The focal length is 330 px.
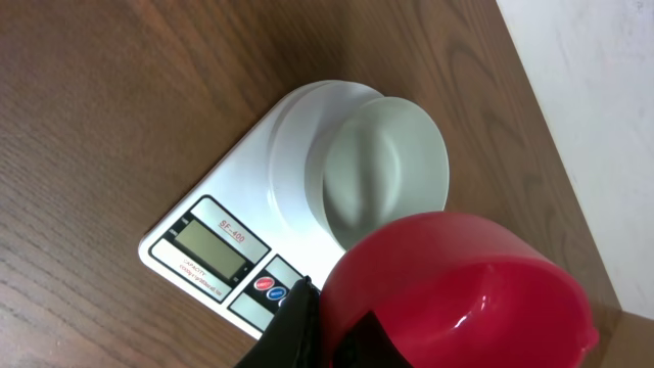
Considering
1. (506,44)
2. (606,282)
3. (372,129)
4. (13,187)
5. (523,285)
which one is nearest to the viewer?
(523,285)

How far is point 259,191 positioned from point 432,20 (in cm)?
26.6

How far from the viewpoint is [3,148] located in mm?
188

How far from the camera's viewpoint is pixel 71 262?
20.9cm

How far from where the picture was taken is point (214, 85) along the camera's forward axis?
0.244 m

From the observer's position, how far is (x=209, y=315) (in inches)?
10.21

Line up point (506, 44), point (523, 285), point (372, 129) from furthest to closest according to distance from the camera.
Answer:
point (506, 44) > point (372, 129) > point (523, 285)

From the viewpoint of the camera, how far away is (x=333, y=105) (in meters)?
0.254

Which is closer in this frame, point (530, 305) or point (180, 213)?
point (530, 305)

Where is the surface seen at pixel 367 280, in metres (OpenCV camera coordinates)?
(0.008, 0.020, 0.070)

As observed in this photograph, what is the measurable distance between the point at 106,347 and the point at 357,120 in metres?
0.238

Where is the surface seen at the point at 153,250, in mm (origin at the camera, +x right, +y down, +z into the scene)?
(-117, 44, 220)

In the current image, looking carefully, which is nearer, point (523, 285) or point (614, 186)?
point (523, 285)

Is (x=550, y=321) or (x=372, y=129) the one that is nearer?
(x=550, y=321)

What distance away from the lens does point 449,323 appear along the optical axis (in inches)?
4.12

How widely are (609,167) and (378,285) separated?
1.952ft

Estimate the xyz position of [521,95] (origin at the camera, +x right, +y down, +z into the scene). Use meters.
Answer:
(0.266, -0.123, 0.456)

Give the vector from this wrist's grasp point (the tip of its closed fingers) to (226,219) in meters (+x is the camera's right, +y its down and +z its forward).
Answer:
(-0.073, -0.009, 0.143)

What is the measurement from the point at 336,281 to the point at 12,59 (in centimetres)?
23.0

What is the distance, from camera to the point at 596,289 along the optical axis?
2.205 ft

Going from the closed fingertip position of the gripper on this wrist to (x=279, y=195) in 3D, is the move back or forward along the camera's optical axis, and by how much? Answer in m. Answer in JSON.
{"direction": "forward", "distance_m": 0.146}

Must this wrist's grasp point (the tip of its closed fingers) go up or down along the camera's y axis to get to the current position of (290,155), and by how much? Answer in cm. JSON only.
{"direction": "up", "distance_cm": 5.4}

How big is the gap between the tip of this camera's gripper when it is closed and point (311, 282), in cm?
19.1

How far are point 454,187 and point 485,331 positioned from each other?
1.036ft

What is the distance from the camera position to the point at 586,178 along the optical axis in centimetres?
53.7

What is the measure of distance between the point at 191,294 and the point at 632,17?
1.623 feet

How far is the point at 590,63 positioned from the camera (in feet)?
1.311
